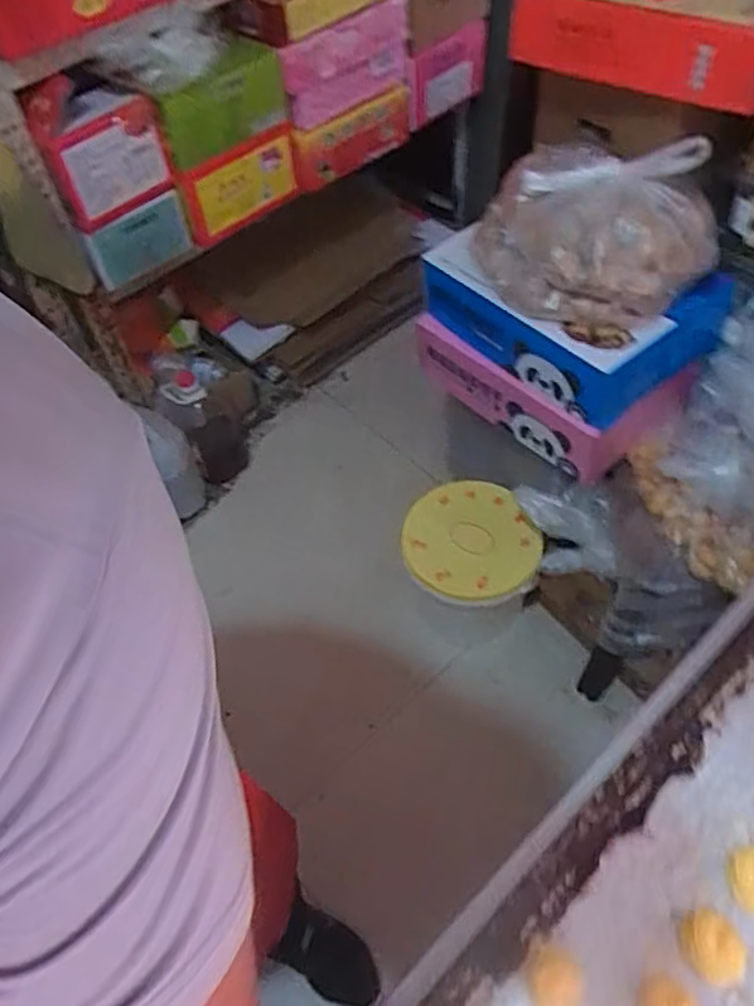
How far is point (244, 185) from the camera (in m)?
1.401
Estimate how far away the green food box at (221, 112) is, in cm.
130.3
